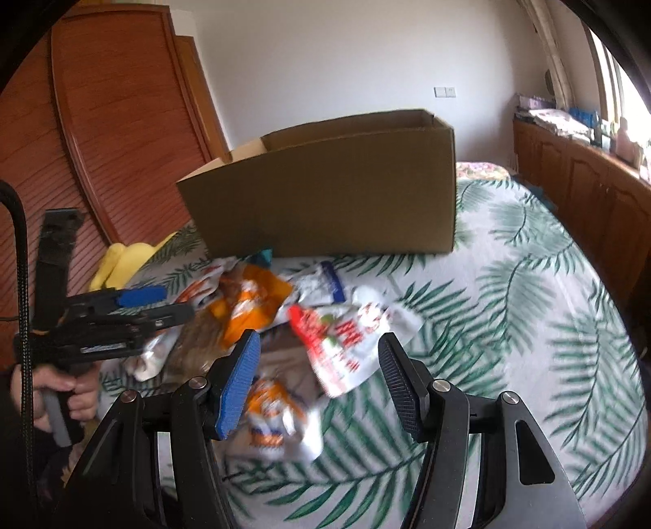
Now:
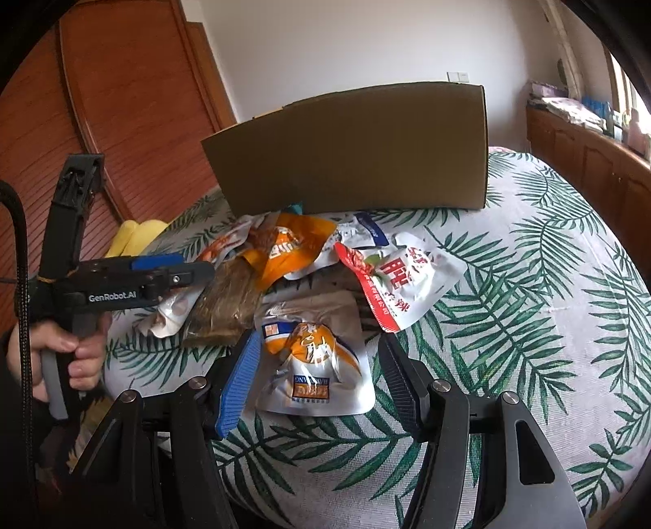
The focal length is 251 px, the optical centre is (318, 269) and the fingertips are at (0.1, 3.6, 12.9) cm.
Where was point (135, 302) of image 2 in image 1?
[122, 352]
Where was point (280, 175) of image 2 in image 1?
[251, 220]
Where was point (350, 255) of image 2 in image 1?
[305, 317]
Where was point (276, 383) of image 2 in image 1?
[237, 431]
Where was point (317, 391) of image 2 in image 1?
[271, 440]
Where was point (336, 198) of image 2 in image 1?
[306, 243]
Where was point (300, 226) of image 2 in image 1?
[263, 281]
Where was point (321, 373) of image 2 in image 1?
[273, 427]
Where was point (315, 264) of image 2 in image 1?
[276, 320]
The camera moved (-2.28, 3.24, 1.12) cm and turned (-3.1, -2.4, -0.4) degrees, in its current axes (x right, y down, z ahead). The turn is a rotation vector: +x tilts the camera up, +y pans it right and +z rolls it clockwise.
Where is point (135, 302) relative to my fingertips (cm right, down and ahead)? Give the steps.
In image 1: (122, 352)
Lens distortion: too large to triangulate
Depth: about 12.4 cm
Right of the camera: about -11.3 cm
Down from the camera: about 2.0 cm
Offset = (right, down, depth) - fingertips = (-11.3, 2.0, 12.4) - (0.1, 3.6, 12.9) = (-11.4, -1.6, -0.5) cm
Between the fingers? no
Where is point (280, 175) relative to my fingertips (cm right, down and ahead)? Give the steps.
In image 1: (251, 220)
Lens distortion: too large to triangulate
Depth: about 25.1 cm
Right of the camera: about -4.0 cm
Down from the camera: about -10.0 cm
Offset = (right, down, depth) - fingertips = (-4.0, -10.0, 25.1) - (0.1, 3.6, 12.9) = (-4.1, -13.6, 12.2) cm
Between the fingers? no
